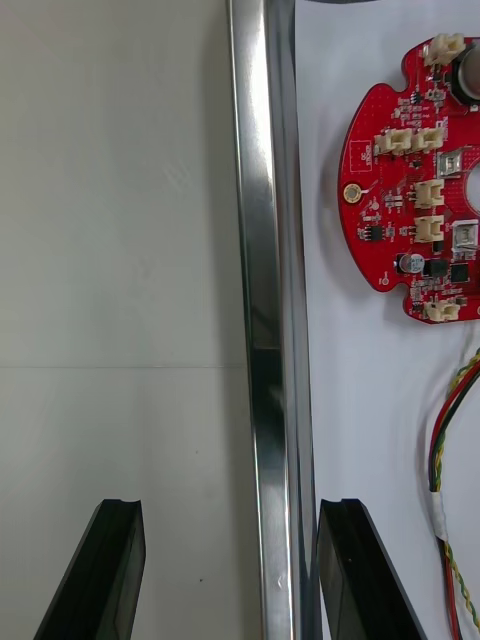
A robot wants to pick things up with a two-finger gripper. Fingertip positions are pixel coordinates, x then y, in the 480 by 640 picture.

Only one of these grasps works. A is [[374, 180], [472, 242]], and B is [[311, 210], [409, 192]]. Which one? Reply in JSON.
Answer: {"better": "A", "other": "misses"}

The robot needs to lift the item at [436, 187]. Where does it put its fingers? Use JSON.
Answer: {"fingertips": [[386, 216], [464, 210]]}

